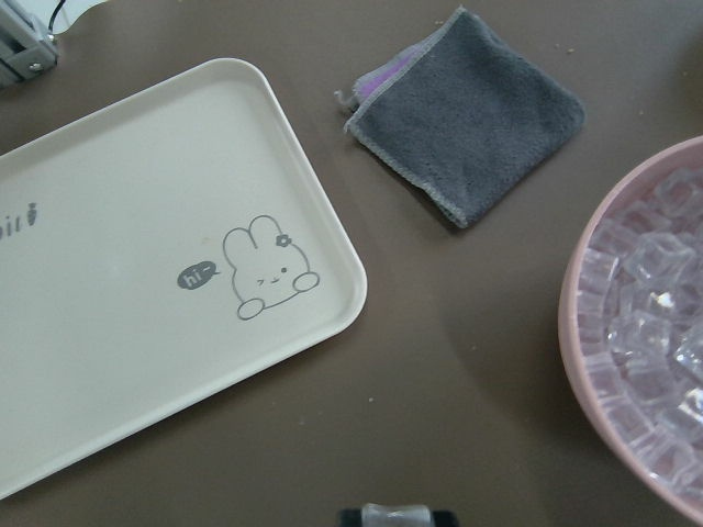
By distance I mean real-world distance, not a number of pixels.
Between the point at (465, 436) and the point at (506, 430), the distance is 1in.
From where the picture was taken, the point at (247, 153) is about 14in away.
The depth of the point at (465, 436) is 12in.
Between the point at (124, 165) and the point at (506, 430), the one more in the foreground is the point at (506, 430).
The depth at the point at (199, 389) is 13in.
Along the camera's viewing axis, the point at (43, 137) is 15in out.
As the crow flies, the point at (199, 389) to the point at (43, 137) is 9in.
The depth at the point at (486, 350) is 13in.
